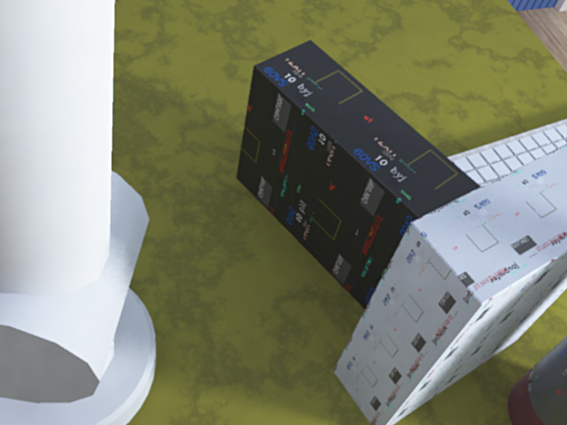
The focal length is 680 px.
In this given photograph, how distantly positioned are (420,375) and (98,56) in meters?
0.299

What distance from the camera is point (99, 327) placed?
0.388m

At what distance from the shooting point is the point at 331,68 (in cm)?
56.7

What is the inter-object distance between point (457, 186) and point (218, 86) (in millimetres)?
332

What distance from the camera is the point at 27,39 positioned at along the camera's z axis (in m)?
0.230

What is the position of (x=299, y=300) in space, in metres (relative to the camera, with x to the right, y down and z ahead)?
(0.014, 0.079, 0.599)

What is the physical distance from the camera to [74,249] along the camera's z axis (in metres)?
0.346

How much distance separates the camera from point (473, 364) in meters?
0.553

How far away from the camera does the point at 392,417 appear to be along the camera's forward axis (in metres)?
0.507

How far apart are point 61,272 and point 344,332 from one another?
0.296 meters

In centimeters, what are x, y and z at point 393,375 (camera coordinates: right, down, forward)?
(7.9, 11.6, 47.9)

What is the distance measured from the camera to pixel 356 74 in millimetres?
793

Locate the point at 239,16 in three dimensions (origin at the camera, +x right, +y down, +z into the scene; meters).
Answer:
(-0.053, -0.238, 0.822)

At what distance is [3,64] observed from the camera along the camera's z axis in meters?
0.234

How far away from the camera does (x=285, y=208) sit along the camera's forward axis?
2.051 ft
